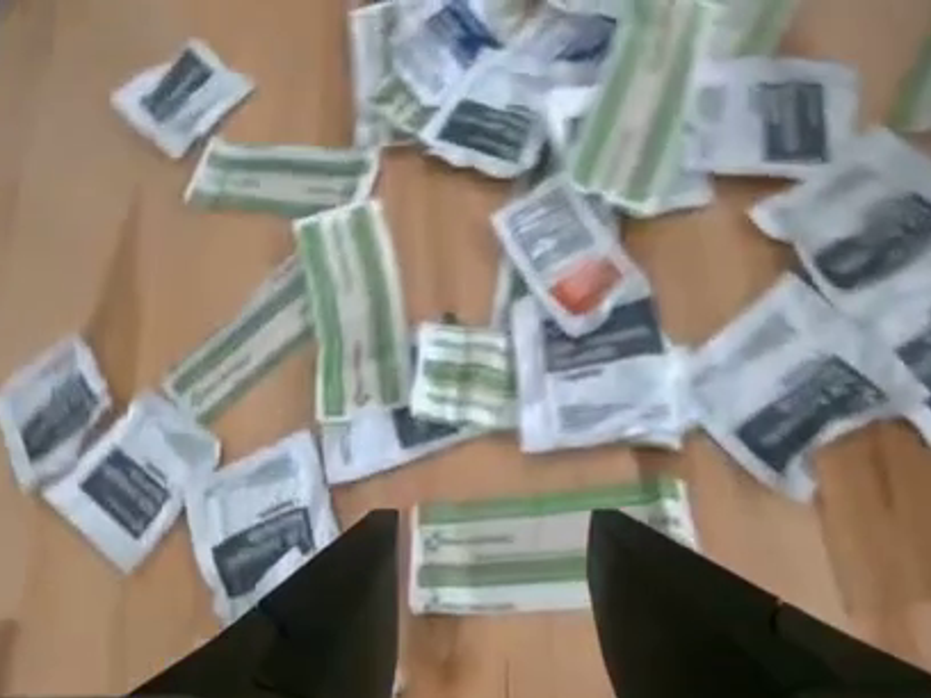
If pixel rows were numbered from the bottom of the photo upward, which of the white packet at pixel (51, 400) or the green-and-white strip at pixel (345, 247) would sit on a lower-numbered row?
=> The white packet.
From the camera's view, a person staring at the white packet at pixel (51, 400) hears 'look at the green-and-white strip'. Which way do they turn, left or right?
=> Right.
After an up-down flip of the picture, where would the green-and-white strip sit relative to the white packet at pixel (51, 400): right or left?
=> Right.
